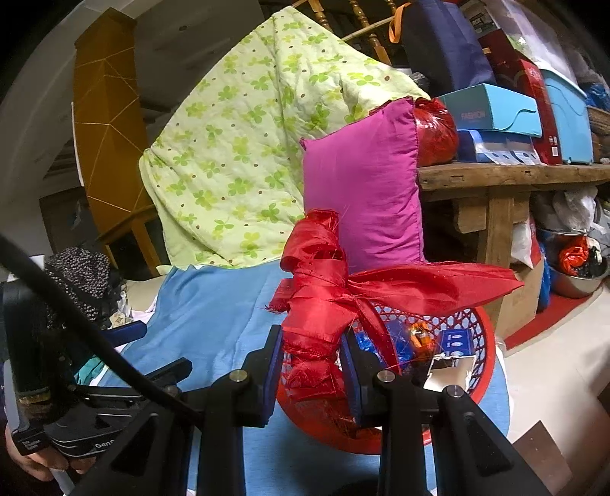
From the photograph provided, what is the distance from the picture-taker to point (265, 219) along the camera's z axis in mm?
1076

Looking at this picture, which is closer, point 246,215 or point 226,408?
point 226,408

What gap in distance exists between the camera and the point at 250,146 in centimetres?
102.6

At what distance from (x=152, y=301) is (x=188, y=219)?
433 mm

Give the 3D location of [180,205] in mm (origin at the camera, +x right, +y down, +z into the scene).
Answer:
(-670, -330, 1058)

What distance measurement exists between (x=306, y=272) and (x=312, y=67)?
95.8 centimetres

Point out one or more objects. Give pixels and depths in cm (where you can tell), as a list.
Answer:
- red mesh basket (484, 366)
- magenta pillow (366, 191): 36.0 cm
- wooden bench (515, 179)
- crumpled red ribbon (320, 298): 11.5 cm

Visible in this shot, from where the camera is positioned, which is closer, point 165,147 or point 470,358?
point 470,358

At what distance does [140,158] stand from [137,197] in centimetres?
26.6

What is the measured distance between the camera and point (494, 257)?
0.44 meters

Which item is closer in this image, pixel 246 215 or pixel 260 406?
pixel 260 406

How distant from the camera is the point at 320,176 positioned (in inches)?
18.43

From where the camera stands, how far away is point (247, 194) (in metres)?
1.09

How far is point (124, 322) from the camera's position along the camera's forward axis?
742mm

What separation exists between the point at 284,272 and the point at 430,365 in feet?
2.04

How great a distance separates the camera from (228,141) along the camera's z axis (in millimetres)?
1019

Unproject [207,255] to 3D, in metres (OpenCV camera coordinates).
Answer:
(-0.510, -0.068, 1.105)

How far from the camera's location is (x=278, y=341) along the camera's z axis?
0.10m
